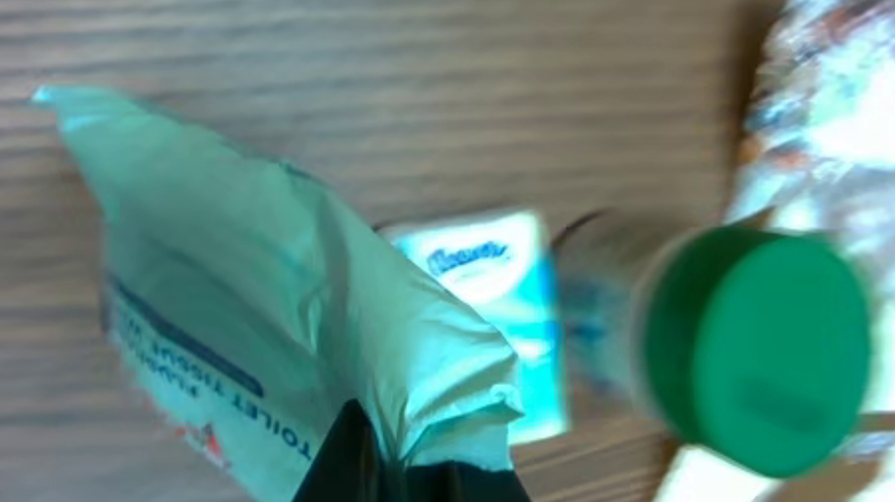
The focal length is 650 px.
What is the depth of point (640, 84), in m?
0.247
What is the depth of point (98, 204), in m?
0.187
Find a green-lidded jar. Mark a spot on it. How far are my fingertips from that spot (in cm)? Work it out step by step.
Where the fingertips would meet: pixel (431, 437), depth ≈ 9.5 cm
Green-lidded jar: pixel (714, 315), depth ≈ 16.0 cm
Ahead = object depth - fingertip depth = 16.0 - 9.5 = 6.5 cm
Right of the fingertips ≈ 7.0 cm
Down from the fingertips ≈ -0.6 cm
Distance = √(ahead² + right² + down²) = √(6.5² + 7.0² + (-0.6)²) = 9.6 cm
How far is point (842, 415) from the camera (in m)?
0.175
